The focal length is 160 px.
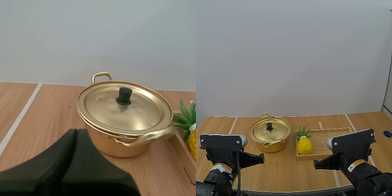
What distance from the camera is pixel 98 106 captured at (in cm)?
28.2

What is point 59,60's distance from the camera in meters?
0.455

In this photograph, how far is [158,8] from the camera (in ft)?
1.284

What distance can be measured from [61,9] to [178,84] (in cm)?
40.5

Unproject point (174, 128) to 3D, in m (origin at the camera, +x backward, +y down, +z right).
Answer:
(-0.214, 0.041, 0.101)

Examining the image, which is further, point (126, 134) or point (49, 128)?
point (49, 128)

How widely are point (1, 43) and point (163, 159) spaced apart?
479 millimetres

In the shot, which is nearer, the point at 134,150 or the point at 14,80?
the point at 134,150

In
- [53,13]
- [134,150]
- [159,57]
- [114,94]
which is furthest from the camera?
[159,57]

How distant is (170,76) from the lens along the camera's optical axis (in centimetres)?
49.1

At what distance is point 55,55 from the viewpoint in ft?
1.470

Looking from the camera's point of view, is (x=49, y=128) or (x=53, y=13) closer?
(x=49, y=128)

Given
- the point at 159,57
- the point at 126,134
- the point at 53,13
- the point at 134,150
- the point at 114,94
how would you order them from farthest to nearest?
the point at 159,57 → the point at 53,13 → the point at 114,94 → the point at 134,150 → the point at 126,134

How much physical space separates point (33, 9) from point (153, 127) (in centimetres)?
38.6

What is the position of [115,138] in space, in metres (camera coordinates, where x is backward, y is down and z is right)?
(-0.235, 0.059, 0.026)

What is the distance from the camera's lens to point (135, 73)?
1.582ft

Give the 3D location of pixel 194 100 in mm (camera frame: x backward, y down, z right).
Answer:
(-468, 8, 284)

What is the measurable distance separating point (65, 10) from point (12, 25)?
147 millimetres

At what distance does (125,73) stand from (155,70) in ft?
0.293

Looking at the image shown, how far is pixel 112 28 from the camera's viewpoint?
16.30 inches

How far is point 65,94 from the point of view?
0.446 meters

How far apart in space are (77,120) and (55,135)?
0.208ft

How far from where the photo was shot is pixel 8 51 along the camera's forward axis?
43.7 centimetres
